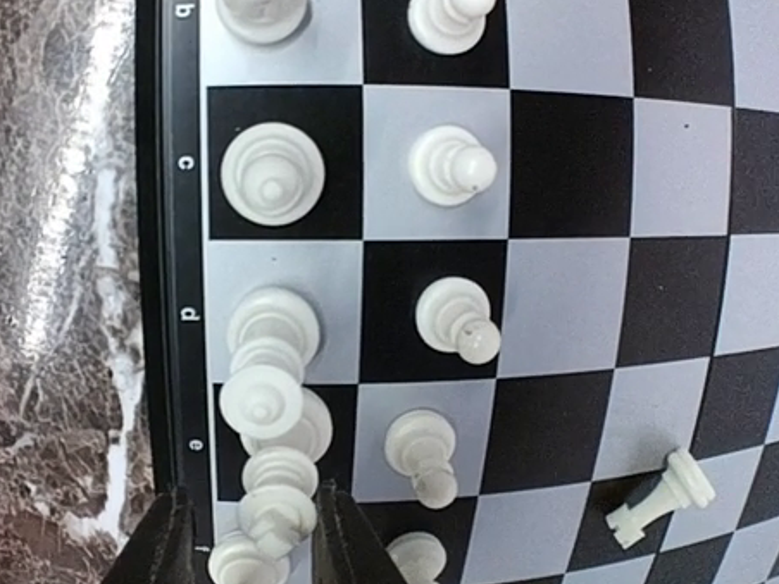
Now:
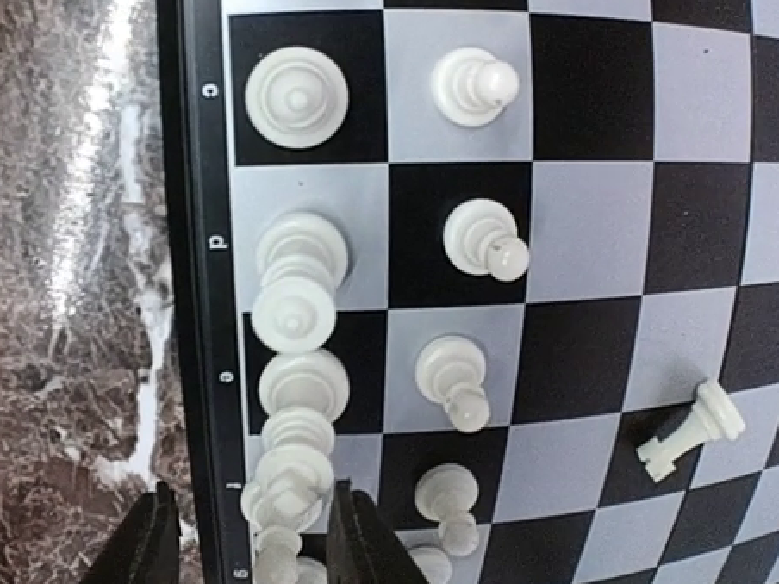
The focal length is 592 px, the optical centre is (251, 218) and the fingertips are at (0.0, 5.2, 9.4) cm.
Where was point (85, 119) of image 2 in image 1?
[61, 181]
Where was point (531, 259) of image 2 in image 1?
[503, 340]
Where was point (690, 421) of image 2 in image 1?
[660, 489]
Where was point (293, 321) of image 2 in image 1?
[261, 409]
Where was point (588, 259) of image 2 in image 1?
[561, 334]
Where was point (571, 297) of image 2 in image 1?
[543, 371]
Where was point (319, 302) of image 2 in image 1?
[288, 390]
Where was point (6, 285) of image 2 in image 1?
out of view
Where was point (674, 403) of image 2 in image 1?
[645, 471]
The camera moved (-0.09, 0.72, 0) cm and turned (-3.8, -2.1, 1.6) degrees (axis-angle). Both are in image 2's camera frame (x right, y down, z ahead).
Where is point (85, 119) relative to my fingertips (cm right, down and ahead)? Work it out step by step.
In image 1: (61, 181)
Lens distortion: too large to triangulate
Depth by eye: about 14.0 cm
Right of the camera: about -4.1 cm
Down from the camera: about -2.4 cm
From the fingertips = (right, down, depth) - fingertips = (-4.1, -2.4, 14.0) - (0.0, 5.2, 9.4) = (-4.1, -7.6, 4.6) cm
Would closing now pinch that exact spot? no
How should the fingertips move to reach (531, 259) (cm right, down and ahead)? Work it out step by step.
In image 1: (503, 340)
Lens distortion: too large to triangulate
Depth by eye: about 11.9 cm
Right of the camera: about 6.1 cm
Down from the camera: about 0.9 cm
From the fingertips = (right, down, depth) - fingertips = (6.1, 0.9, 11.9) - (0.0, 5.2, 9.4) = (6.1, -4.3, 2.5) cm
Would closing now pinch that exact spot? no
